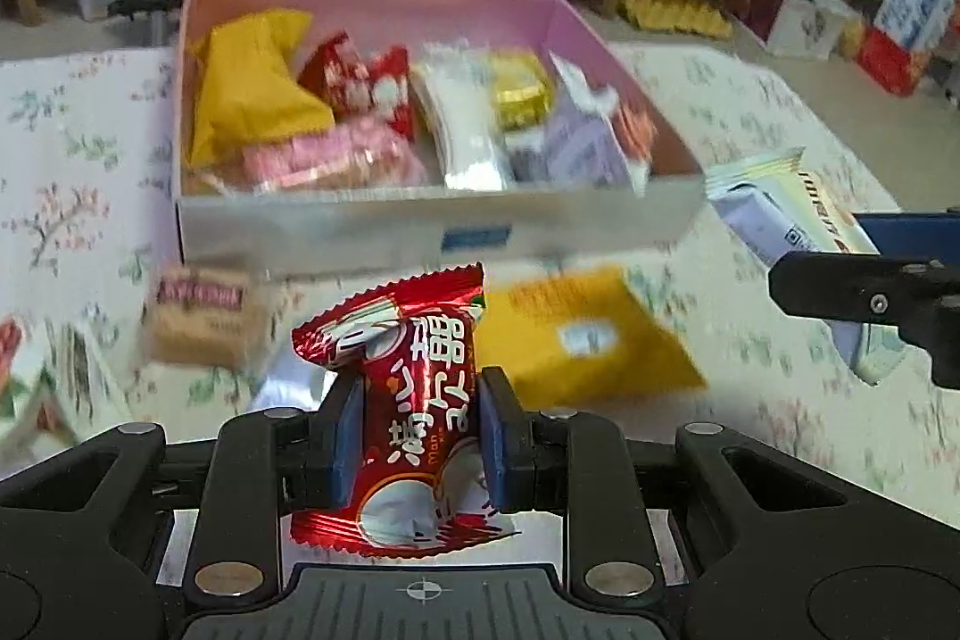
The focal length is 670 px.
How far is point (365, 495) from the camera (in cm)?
12.5
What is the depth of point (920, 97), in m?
1.517
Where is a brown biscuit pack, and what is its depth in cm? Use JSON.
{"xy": [202, 317], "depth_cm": 23.9}
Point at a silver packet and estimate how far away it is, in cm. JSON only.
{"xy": [291, 379], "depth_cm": 22.9}
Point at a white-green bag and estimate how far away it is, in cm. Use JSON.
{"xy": [14, 384], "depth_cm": 17.1}
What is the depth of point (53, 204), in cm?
28.8
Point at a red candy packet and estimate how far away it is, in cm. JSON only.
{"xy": [416, 411], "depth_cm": 13.2}
